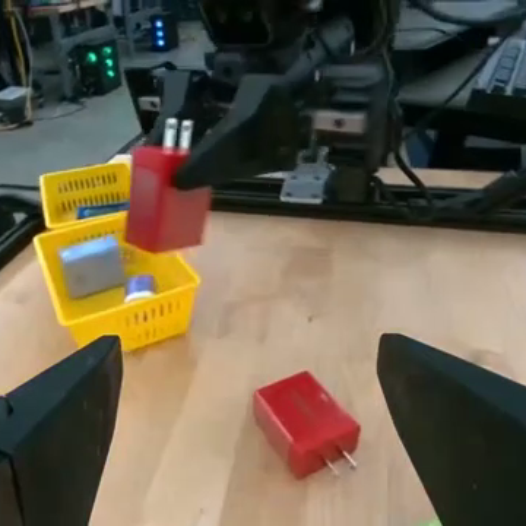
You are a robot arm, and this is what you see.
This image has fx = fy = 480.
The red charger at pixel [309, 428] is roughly 47mm across.
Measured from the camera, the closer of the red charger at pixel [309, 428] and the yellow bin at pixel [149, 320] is the red charger.
